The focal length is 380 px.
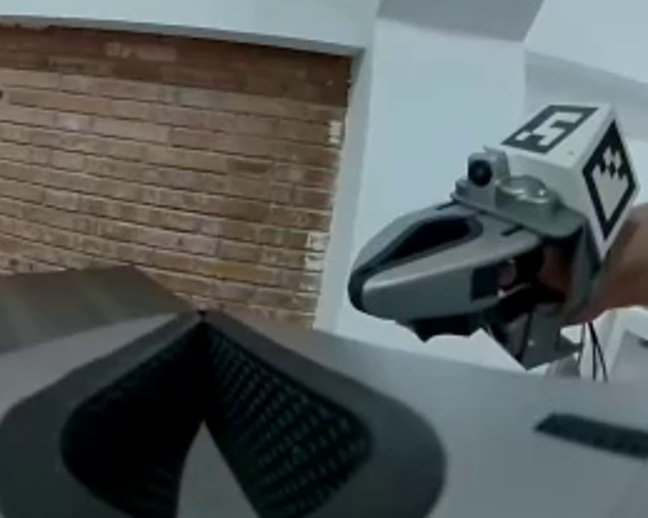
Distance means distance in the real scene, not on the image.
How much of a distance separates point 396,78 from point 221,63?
47.1 centimetres

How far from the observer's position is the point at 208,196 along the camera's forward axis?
101.0cm

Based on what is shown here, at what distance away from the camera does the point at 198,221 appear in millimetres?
1024

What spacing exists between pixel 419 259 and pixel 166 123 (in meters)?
0.920

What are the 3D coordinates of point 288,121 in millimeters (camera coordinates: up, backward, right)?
(371, -998, -84)

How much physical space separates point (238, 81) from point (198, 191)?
33.2cm

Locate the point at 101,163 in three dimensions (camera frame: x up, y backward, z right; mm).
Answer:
(242, -917, -619)

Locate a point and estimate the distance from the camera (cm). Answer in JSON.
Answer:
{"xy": [203, 324], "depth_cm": 11.1}

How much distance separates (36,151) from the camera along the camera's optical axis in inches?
33.91

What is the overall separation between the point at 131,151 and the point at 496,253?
984 mm

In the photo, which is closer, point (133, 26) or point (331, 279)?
point (133, 26)

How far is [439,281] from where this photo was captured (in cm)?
21.4

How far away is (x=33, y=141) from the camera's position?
0.851 metres

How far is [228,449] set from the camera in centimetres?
10.9

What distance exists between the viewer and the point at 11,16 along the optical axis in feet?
2.058

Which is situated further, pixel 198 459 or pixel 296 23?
pixel 296 23

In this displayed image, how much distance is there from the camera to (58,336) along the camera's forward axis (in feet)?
1.933

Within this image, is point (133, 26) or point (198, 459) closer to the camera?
point (198, 459)
